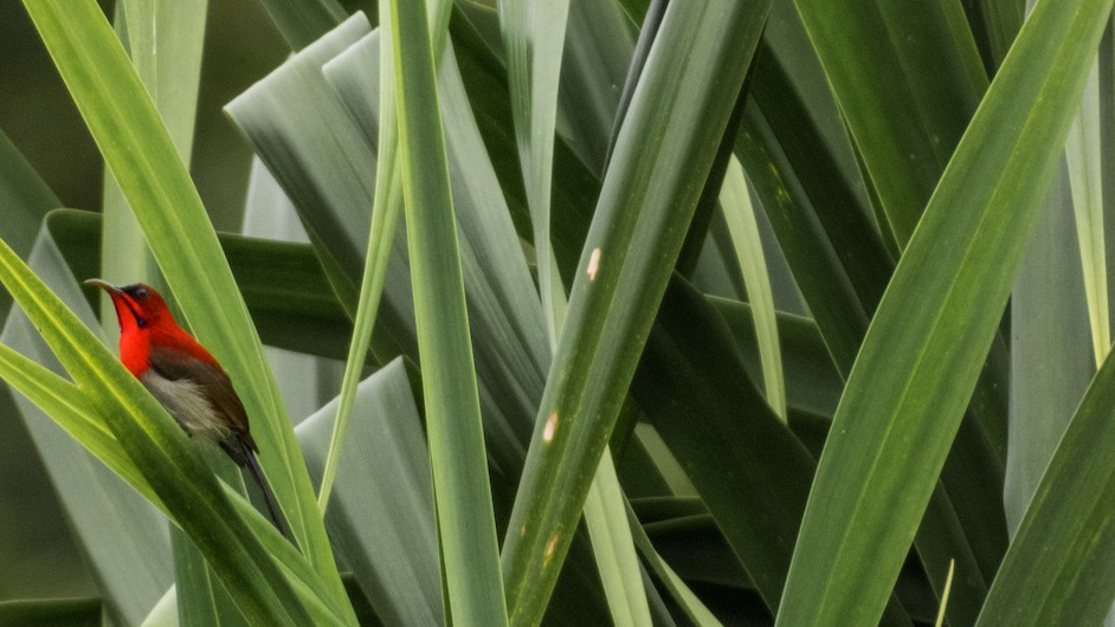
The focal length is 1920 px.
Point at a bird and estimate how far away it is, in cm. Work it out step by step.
Pixel: (185, 381)
Opposite edges: (97, 279), (287, 535)
Apparent size = √((287 - 97)² + (535 - 279)²) = 319 px
Real size ≈ 11.6 cm
Distance = focal length · real size / apparent size = 1920 · 11.6 / 319 = 69.8 cm
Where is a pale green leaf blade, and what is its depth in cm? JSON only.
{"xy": [633, 620], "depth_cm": 55.3}
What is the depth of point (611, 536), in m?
0.565
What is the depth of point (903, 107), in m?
0.601
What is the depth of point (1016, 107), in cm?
45.3
